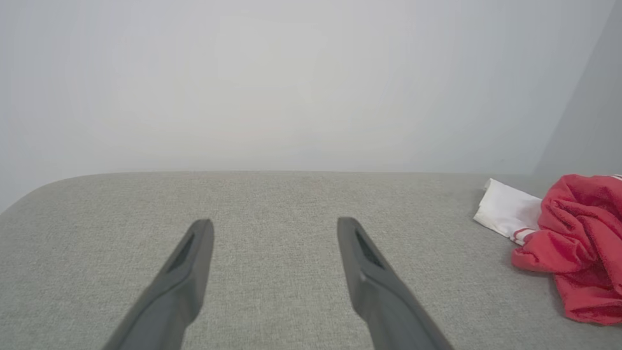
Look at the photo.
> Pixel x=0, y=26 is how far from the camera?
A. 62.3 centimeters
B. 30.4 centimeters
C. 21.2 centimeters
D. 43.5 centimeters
D
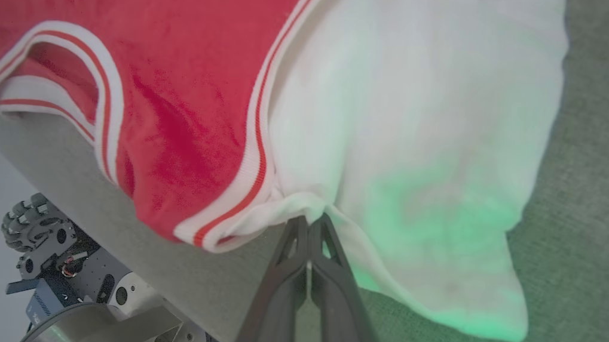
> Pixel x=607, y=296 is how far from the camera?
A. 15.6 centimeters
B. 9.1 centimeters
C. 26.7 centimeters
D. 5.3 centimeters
B
